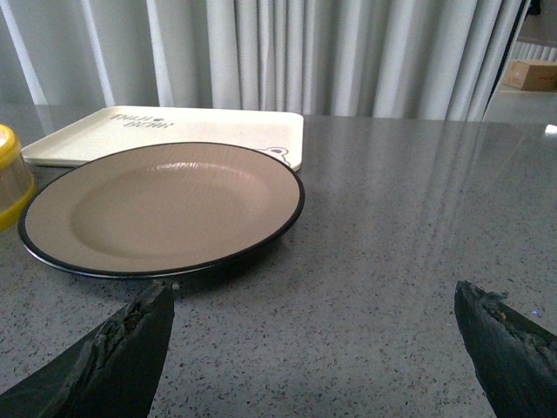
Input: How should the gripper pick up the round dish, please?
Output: Grip it gently by the rim and keep it level.
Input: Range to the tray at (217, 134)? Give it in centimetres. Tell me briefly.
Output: The depth is 57.9 centimetres.
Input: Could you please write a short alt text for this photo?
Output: A round dish and a cream tray on a speckled grey table, seen between two dark gripper fingers.
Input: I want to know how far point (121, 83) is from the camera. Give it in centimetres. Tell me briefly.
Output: Somewhere near 70.4 centimetres.
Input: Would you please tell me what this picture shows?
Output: A gripper's view of a speckled grey tabletop holding a beige dish with a dark rim, a cream rectangular tray behind it and a yellow-topped object at the left edge, with pale curtains in the background.
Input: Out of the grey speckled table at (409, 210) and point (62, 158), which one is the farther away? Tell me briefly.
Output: Point (62, 158), I'd say.
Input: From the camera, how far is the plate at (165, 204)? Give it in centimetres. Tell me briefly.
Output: The camera is 33.3 centimetres from the plate at (165, 204).
